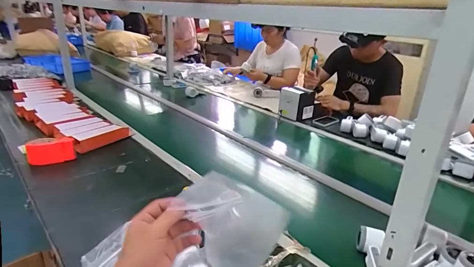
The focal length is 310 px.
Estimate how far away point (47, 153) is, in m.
1.038
